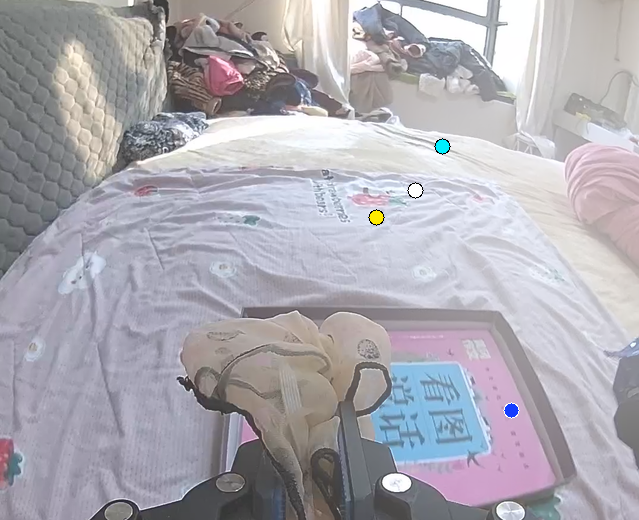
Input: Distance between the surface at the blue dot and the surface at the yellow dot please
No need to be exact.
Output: Around 40 centimetres.
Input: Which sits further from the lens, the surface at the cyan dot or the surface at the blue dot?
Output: My answer is the surface at the cyan dot.
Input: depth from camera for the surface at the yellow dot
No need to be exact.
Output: Depth: 63 centimetres.
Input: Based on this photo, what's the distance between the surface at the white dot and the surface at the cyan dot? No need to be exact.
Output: The distance is about 57 centimetres.
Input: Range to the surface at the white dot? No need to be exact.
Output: Its depth is about 78 centimetres.
